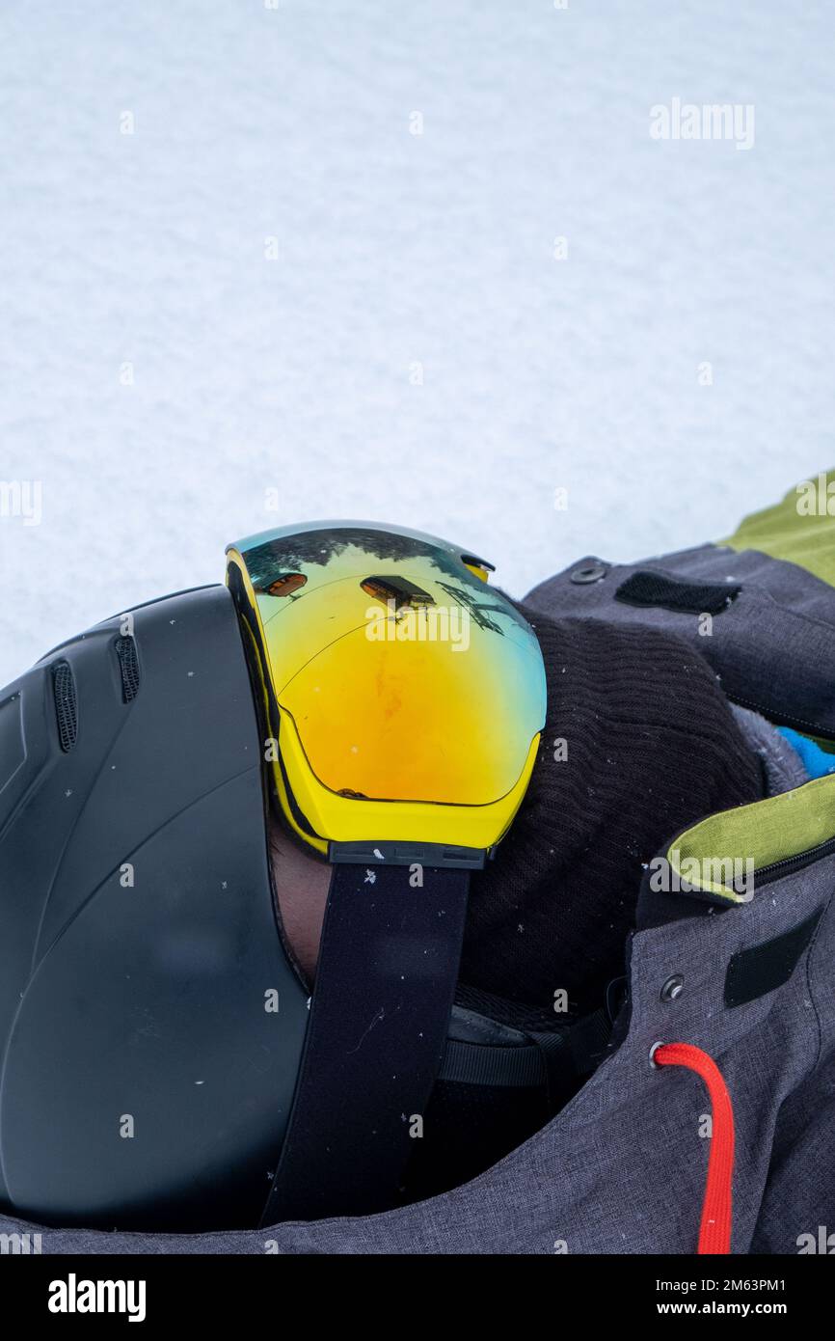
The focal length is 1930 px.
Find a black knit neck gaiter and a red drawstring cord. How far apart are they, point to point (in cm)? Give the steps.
Black knit neck gaiter: pixel (601, 807), depth ≈ 63.5 cm
Red drawstring cord: pixel (717, 1145), depth ≈ 62.8 cm
Difference in the image plane ≈ 11.6 cm
Depth difference = 63.5 − 62.8 = 0.7 cm
Straight-line distance = √(difference in the image plane² + depth difference²) = √(11.6² + 0.7²) = 11.6 cm
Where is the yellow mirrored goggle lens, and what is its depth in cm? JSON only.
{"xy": [391, 661], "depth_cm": 61.2}
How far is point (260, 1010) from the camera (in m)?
0.595
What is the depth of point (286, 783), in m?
0.608
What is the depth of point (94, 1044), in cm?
59.1
